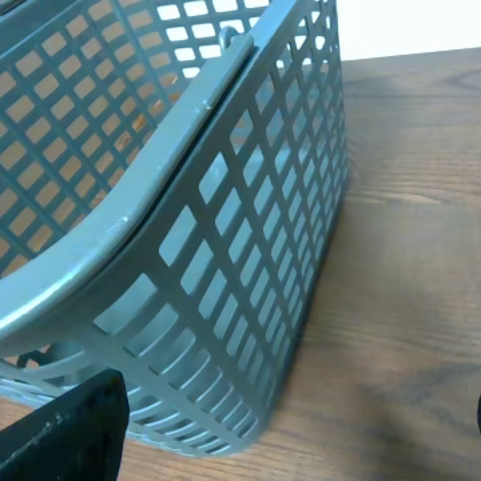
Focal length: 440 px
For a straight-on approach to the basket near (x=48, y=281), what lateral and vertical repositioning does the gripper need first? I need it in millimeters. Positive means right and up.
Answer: (-68, 10)
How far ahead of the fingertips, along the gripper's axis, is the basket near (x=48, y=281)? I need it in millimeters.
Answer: 31
